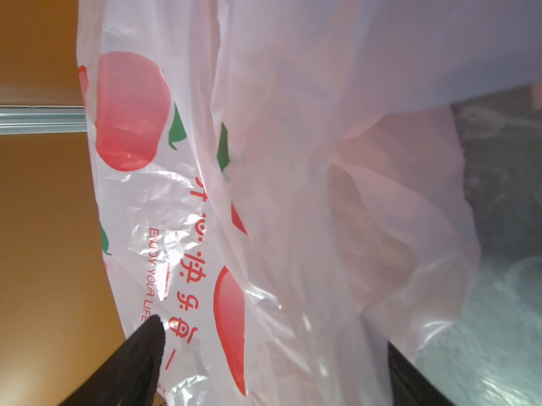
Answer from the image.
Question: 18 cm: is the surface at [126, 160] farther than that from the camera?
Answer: No.

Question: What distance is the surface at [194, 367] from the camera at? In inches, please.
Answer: That's 5.9 in.

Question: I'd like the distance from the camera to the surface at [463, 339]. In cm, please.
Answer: It's about 11.6 cm away.

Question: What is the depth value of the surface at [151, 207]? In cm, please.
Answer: 13.7 cm or so.

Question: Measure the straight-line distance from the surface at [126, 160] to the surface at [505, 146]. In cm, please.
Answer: The distance is about 17.9 cm.

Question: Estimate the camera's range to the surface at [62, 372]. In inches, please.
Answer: Around 19.7 in.

